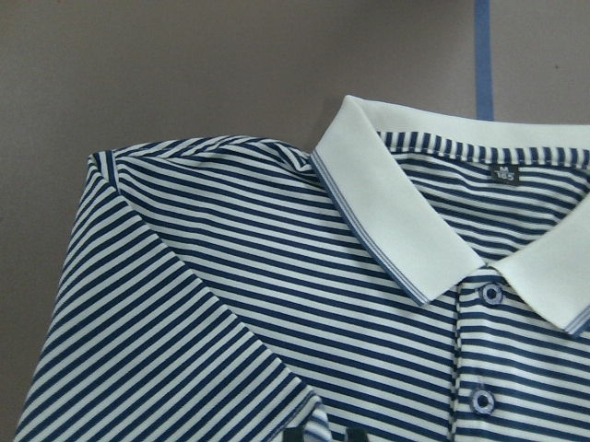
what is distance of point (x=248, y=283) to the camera Around 21.4cm
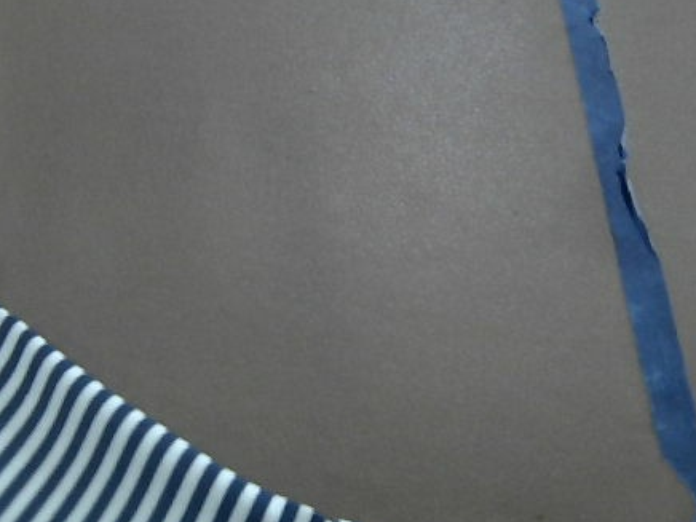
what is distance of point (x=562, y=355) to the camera Around 17.6cm
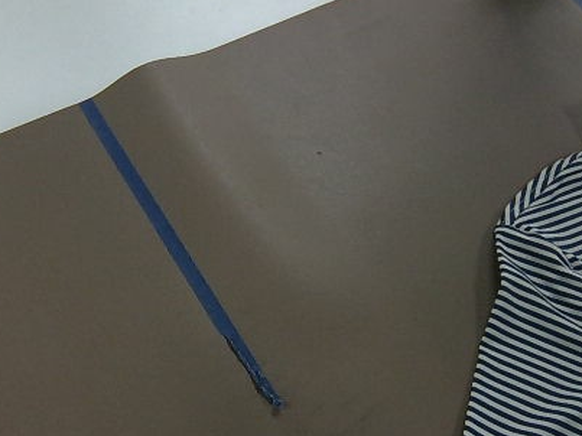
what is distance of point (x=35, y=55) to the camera Around 62.9cm
